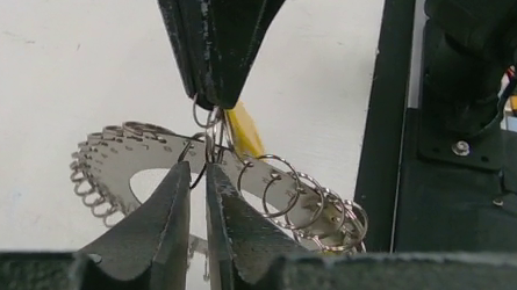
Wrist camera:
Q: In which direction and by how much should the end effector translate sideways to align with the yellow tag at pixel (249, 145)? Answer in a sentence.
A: The sideways correction needed to align the end effector with the yellow tag at pixel (249, 145) is 1.9 cm right.
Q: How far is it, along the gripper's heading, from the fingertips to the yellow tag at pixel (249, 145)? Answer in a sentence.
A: The forward offset of the yellow tag at pixel (249, 145) from the gripper's fingertips along the gripper's axis is 1.6 cm.
